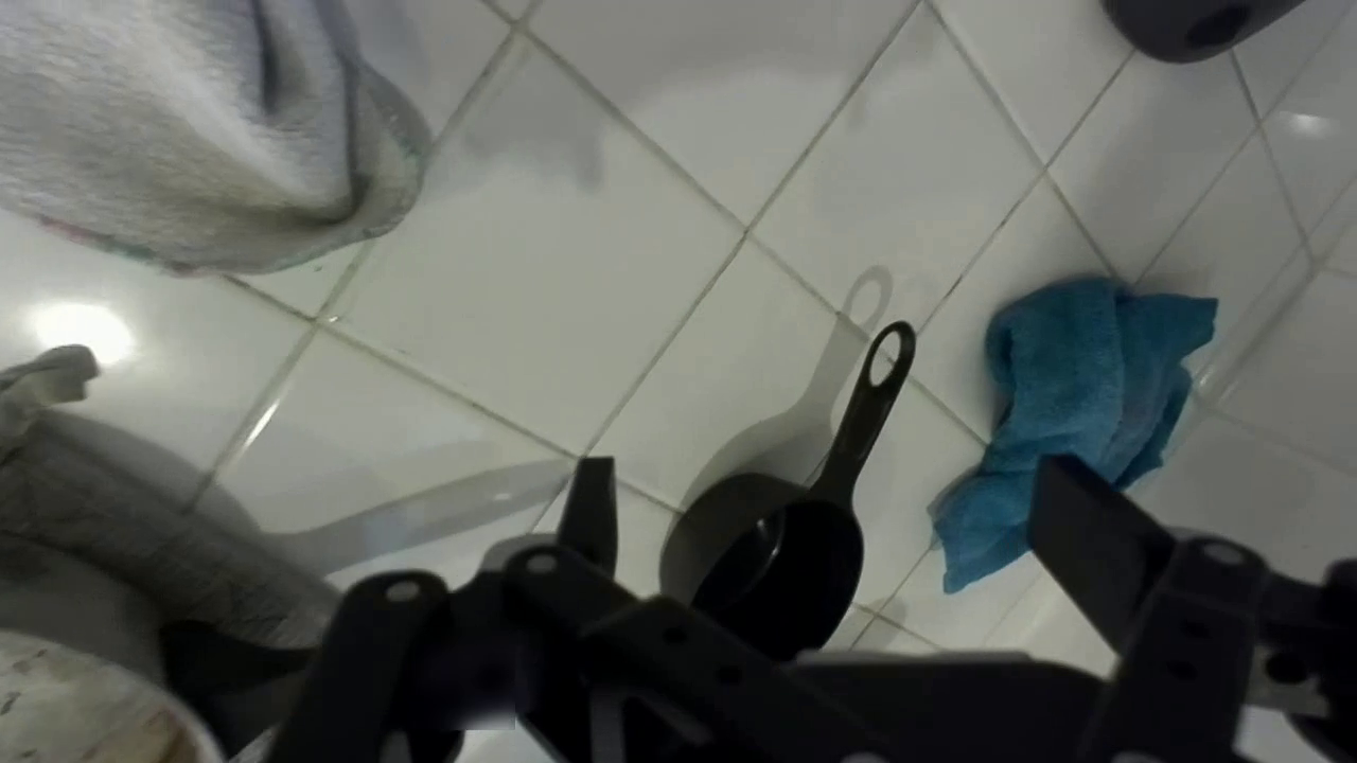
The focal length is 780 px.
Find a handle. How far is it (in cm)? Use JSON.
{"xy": [874, 395], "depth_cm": 36.2}
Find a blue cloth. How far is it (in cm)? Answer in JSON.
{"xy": [1090, 342], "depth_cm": 36.8}
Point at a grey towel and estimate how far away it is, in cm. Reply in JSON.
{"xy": [214, 144], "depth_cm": 20.8}
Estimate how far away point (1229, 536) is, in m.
0.45
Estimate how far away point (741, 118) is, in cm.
28.9
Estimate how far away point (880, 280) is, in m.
0.35
